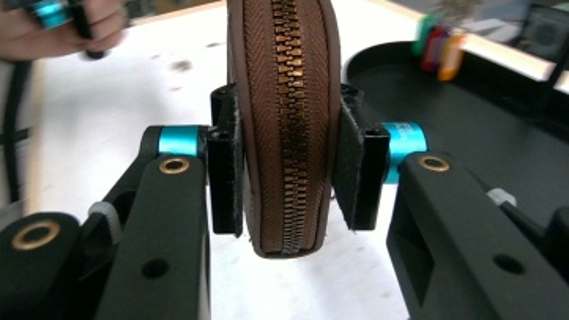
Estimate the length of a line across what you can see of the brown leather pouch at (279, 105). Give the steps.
Actual size ≈ 2.8 cm
Endpoints: (239, 107), (339, 104)
Size in pixels = sqrt((339 - 239)^2 + (107 - 104)^2) = 100 px
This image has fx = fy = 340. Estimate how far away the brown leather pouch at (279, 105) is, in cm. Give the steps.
Depth = focal length * actual size / size in pixels = 340 * 2.8 / 100 = 9.5 cm
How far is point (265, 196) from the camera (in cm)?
10.1
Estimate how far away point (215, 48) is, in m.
0.470
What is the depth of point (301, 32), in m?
0.092
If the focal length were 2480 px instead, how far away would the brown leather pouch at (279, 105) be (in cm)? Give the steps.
Depth = focal length * actual size / size in pixels = 2480 * 2.8 / 100 = 69.4 cm
